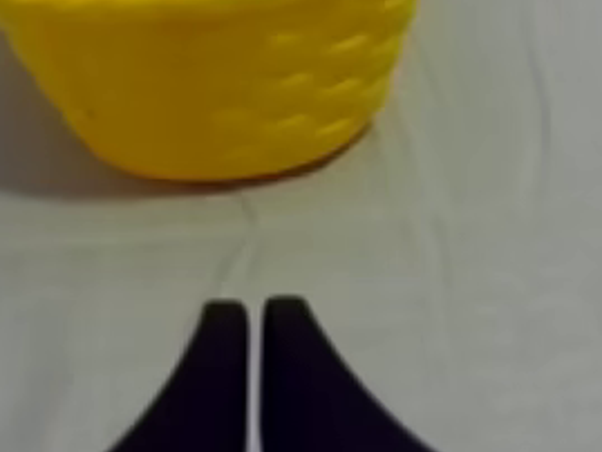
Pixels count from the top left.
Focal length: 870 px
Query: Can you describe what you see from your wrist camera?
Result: I'm looking at a pale, slightly creased surface with a yellow container with a textured side resting at the top of the view, partly cut off by the edge. Two dark gripper fingers reach in from the bottom, close together. The picture is rather blurry.
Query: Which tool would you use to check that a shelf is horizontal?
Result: A spirit level
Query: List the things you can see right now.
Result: Yellow basket, pale creased surface, two dark gripper fingers
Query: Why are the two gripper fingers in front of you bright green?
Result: They aren't green; the gripper fingers look black.
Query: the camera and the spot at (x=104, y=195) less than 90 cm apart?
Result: Yep.
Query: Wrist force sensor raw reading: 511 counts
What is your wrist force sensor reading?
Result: 511 counts
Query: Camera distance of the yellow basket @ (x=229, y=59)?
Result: 32.5 cm.
